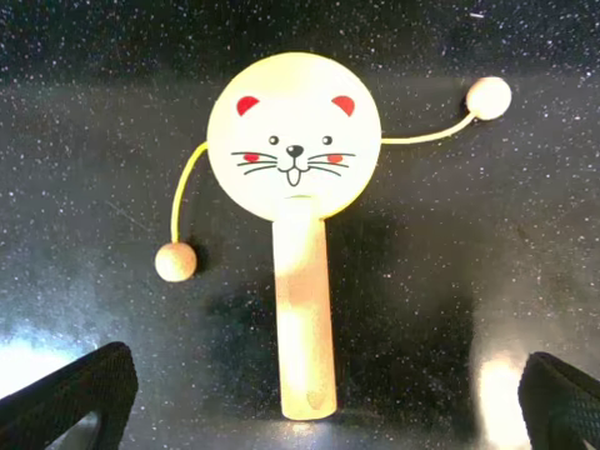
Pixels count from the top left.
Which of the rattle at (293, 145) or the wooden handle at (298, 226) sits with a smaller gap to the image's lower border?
The wooden handle.
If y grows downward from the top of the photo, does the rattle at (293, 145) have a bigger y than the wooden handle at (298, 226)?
No.
